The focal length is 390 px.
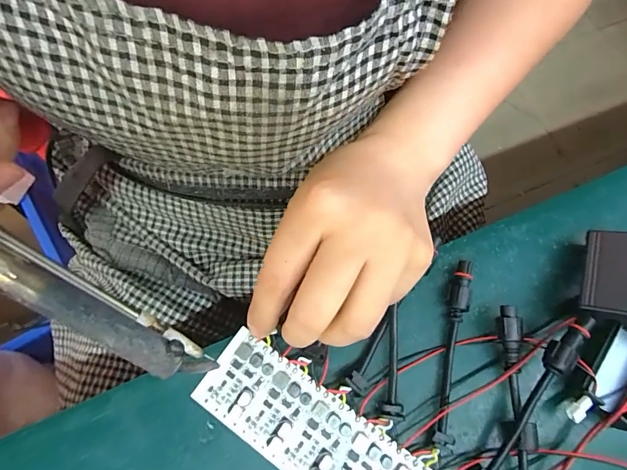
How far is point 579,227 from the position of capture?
0.748ft

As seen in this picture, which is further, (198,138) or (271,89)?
(198,138)

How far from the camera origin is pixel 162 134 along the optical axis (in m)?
0.166

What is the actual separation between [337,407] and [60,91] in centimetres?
20.4

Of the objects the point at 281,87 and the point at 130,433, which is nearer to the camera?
the point at 281,87

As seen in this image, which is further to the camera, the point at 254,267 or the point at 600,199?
the point at 254,267

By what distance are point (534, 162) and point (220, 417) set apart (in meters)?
1.171

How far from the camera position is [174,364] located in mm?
153

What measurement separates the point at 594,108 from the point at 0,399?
154.2cm

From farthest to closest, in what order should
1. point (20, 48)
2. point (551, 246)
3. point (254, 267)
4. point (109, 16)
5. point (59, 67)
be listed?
point (254, 267), point (551, 246), point (20, 48), point (59, 67), point (109, 16)

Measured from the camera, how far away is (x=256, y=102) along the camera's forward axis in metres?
0.144

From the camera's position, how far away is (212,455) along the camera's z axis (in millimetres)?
193

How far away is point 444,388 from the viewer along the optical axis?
19.6cm

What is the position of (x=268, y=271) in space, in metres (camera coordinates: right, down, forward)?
(-0.019, 0.015, 0.167)

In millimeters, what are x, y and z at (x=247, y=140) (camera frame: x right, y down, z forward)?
(-28, -41, 165)

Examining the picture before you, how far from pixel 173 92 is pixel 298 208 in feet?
0.210

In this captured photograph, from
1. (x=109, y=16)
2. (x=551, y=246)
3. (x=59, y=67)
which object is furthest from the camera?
(x=551, y=246)

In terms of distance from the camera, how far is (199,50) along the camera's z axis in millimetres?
128

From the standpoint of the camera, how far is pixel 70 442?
0.635 ft

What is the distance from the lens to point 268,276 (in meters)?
0.168

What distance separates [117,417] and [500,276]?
0.710 ft

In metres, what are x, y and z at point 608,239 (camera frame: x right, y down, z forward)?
(0.163, 0.002, 0.204)

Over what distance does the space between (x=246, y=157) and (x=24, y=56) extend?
106 millimetres
